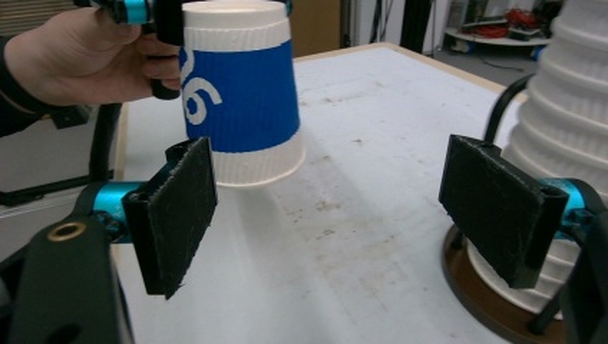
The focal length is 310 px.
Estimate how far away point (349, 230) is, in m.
0.257
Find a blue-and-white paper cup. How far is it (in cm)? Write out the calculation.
Position in the image: (240, 96)
Edge pixels: (182, 99), (295, 85)
Apparent size = sqrt((295 - 182)**2 + (99 - 85)**2) = 114 px
Physical size ~ 6.1 cm
Depth = focal length * physical size / apparent size = 310 * 6.1 / 114 = 16.6 cm
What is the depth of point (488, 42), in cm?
254.0
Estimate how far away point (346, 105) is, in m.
0.444
